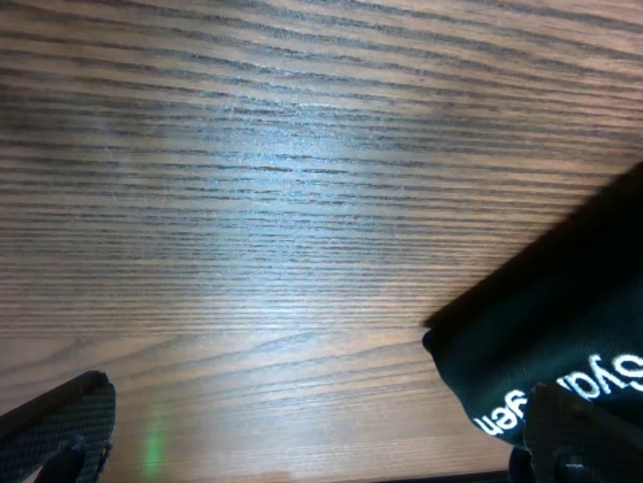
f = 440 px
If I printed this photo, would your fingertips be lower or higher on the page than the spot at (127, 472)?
higher
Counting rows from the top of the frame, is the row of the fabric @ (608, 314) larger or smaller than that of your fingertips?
smaller
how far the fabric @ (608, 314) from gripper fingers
3.6 in
